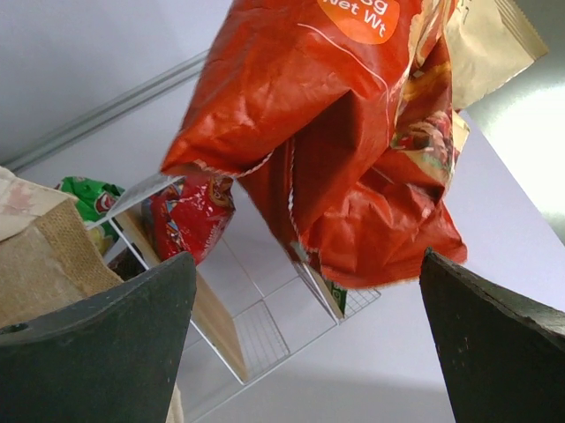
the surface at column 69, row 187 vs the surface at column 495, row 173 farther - the surface at column 495, row 173
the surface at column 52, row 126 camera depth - 809 mm
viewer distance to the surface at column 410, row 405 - 739 mm
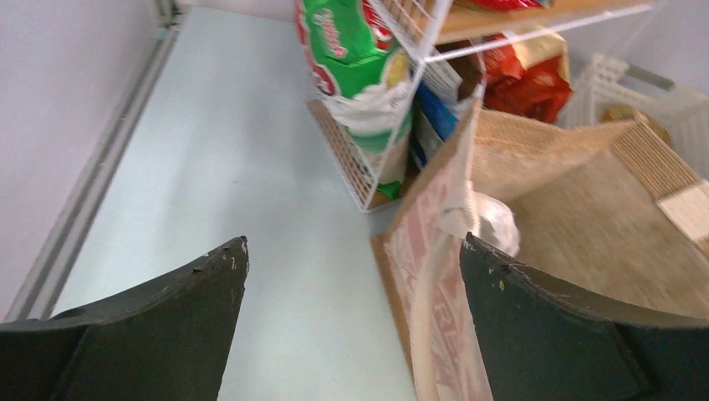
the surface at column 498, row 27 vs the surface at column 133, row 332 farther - the surface at column 498, row 27
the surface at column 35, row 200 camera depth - 398 mm
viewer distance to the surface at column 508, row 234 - 254 mm
